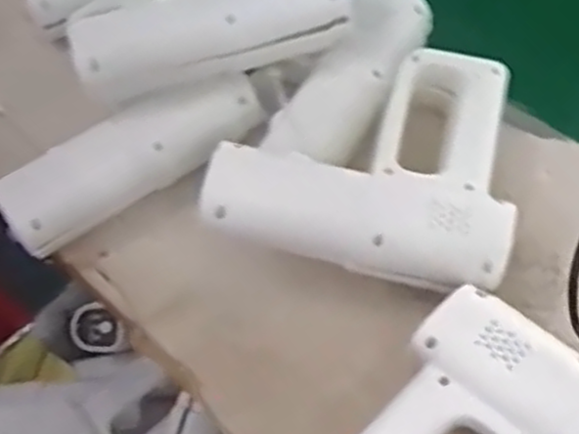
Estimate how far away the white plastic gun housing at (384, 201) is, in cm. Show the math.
Opposite edges: (199, 207), (516, 207)
Actual span ~ 22.8 cm
Apparent span = 516 - 199 = 317 px
Focal length ~ 770 px
Distance = focal length * actual span / apparent span = 770 * 22.8 / 317 = 55.4 cm
